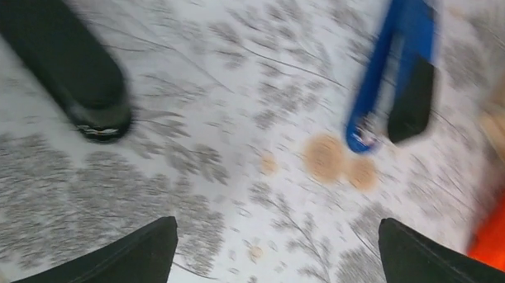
How far are the fingers' ends from the stapler at column 56, row 47? A rough figure will do.
Answer:
Approximately 123 millimeters
